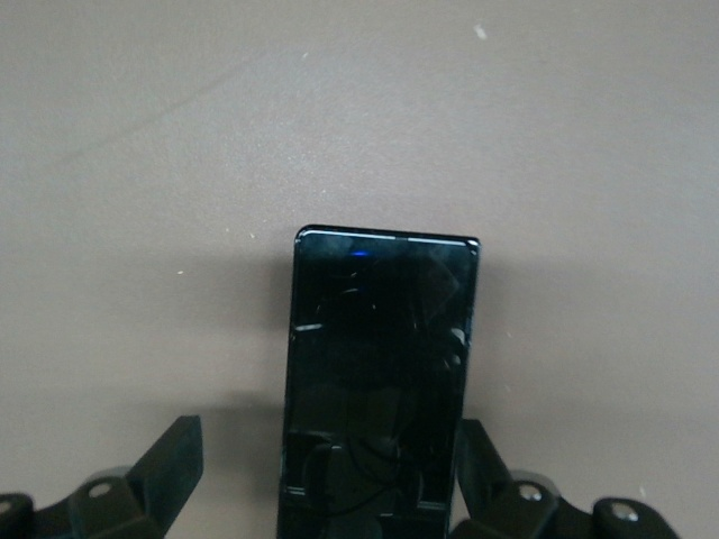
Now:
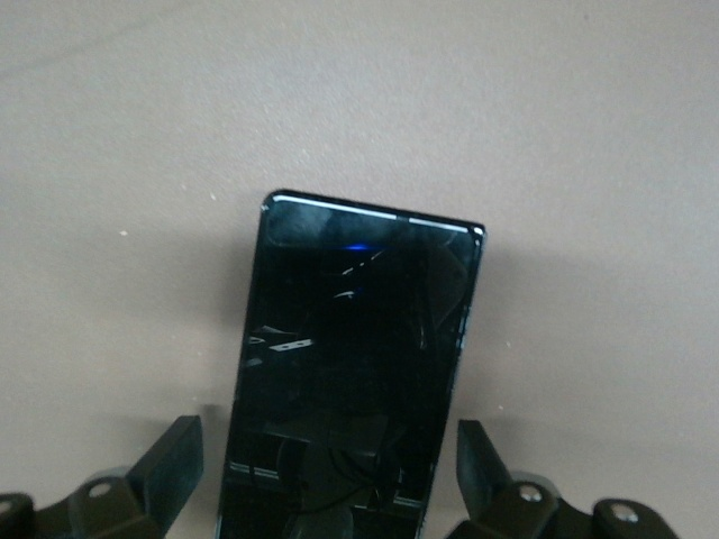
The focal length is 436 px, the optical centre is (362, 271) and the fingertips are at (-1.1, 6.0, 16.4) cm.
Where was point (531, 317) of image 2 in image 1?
[527, 311]
